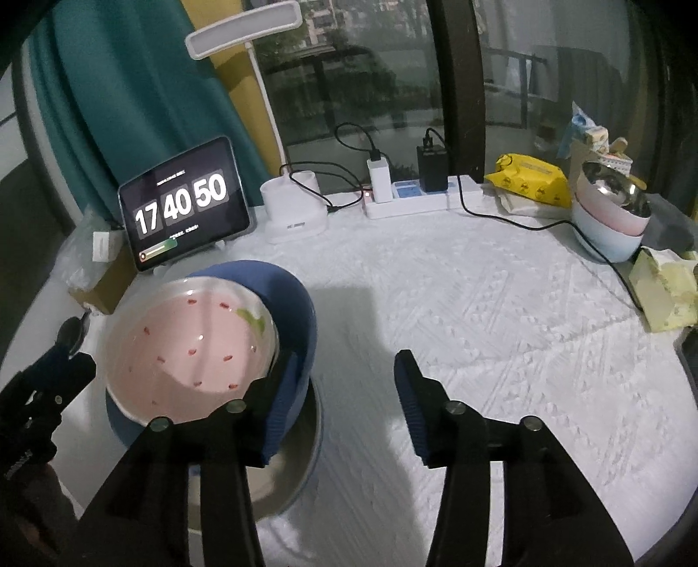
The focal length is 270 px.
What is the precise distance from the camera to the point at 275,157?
40.6cm

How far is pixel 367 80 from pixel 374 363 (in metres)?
0.508

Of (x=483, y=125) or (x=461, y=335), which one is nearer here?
(x=461, y=335)

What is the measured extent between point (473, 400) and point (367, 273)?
0.183 metres

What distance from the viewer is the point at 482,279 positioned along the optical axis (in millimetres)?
269

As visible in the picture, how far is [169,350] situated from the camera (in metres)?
0.165

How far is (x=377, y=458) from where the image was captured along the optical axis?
0.168 m

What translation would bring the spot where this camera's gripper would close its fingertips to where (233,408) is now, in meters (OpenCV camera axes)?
(-0.038, 0.004, -0.053)

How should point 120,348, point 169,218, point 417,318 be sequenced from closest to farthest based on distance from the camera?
point 120,348 < point 417,318 < point 169,218

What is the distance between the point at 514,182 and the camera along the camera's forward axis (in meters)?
0.322

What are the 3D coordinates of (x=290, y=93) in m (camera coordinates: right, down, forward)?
(-0.109, -0.386, 0.433)

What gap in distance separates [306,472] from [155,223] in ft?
1.485

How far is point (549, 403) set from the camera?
15.9 cm

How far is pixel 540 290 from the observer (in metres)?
0.238

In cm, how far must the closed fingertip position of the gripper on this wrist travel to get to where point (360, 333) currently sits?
12.6

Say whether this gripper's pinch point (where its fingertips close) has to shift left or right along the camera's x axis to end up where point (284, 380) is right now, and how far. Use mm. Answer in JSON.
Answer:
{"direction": "left", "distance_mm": 25}

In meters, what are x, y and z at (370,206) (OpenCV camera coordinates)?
(0.036, -0.116, 0.380)

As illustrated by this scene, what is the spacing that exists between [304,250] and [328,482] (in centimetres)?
28.8

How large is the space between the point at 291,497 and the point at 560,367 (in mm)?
239

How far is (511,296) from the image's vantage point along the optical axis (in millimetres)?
244

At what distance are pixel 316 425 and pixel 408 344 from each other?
11.1 cm

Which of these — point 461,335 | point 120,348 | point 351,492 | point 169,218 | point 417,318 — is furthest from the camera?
point 169,218

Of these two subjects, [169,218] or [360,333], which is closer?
[360,333]

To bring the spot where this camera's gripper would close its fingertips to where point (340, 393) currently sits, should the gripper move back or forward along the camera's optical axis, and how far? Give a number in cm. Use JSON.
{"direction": "forward", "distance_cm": 8.4}

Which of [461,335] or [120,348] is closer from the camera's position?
[120,348]

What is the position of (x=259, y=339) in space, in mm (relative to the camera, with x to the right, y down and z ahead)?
(-55, 35, 163)

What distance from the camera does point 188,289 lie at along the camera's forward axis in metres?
0.181
